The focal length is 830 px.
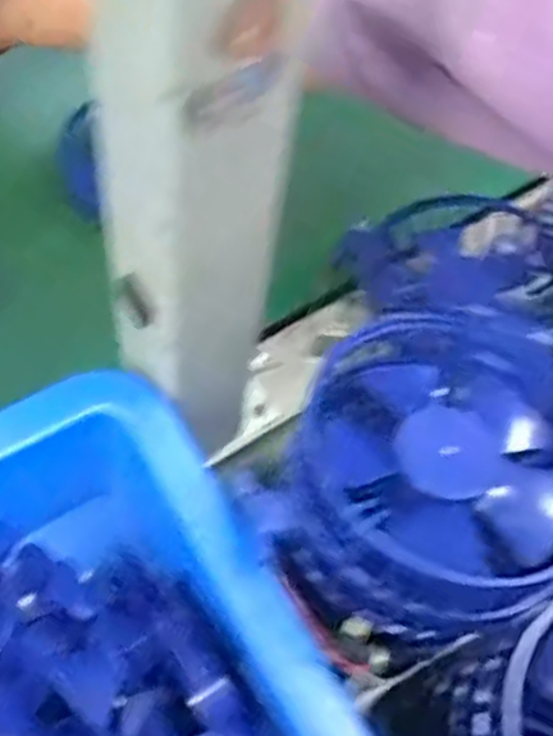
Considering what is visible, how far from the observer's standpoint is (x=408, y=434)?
0.272m

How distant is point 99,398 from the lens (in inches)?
11.89

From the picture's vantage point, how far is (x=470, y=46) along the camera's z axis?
276 mm

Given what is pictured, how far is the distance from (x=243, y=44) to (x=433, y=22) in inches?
5.02

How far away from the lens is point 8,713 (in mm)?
273

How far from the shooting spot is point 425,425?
0.275 meters

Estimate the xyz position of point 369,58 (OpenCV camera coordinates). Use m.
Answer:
(0.034, -0.116, 0.308)

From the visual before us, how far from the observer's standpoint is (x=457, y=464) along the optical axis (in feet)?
0.871

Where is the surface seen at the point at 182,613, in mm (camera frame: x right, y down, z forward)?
(-34, 85, 301)

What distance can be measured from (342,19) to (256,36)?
14.0 centimetres

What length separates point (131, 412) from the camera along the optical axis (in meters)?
0.302

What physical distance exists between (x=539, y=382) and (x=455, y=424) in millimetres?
37

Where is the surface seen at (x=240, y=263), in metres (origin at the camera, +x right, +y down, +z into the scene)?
(-0.012, -0.033, 0.257)

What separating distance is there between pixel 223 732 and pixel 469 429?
0.121 metres

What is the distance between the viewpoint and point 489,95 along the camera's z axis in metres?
0.280

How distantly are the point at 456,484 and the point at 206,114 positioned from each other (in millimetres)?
137

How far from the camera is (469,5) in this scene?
27.0 centimetres

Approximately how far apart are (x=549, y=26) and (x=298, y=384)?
7.77 inches
